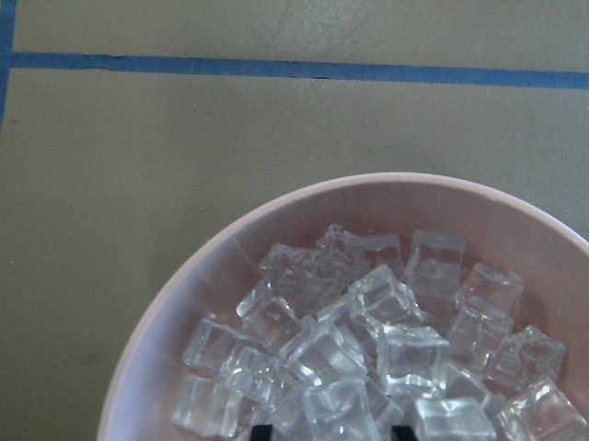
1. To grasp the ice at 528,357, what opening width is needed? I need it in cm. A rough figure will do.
3
